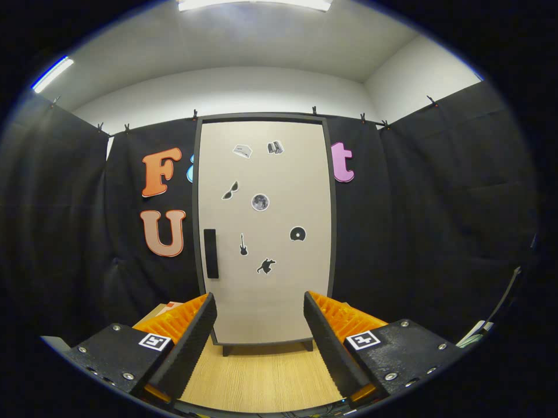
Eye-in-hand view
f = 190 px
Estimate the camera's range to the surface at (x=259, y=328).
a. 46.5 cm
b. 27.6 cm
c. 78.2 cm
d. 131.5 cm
a

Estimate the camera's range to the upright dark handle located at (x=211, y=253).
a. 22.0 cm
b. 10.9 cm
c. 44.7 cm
c

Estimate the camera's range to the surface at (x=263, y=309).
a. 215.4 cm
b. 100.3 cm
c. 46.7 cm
c

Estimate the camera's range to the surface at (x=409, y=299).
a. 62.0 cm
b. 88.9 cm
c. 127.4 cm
b

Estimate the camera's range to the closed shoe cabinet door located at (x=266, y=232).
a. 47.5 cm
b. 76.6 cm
a

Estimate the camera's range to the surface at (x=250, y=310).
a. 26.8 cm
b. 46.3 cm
b

